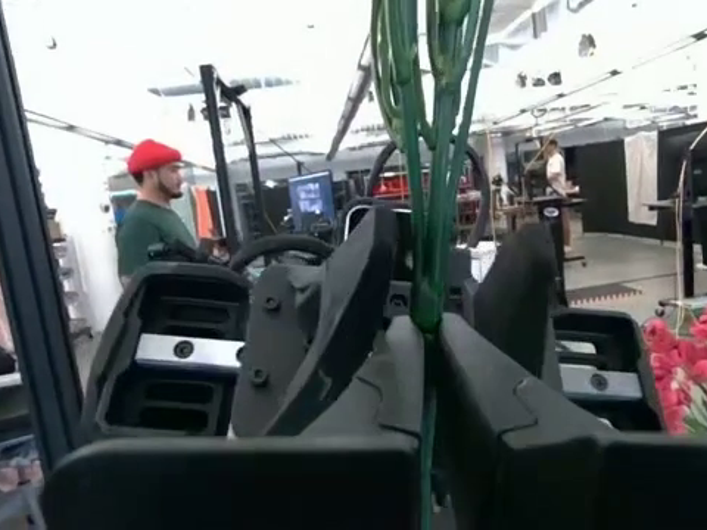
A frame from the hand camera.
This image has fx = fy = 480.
**What's the range from the camera to the point at 68,203 (cm)?**
about 451.5cm

**Which one's nearer, the point at 46,379 or the point at 690,246?**
the point at 46,379

**Guess how far the point at 665,61 is from the lens. In cm, please.**
about 424.9cm

**What distance separates the point at 469,498 from the camera (cm)?**
about 7.3cm

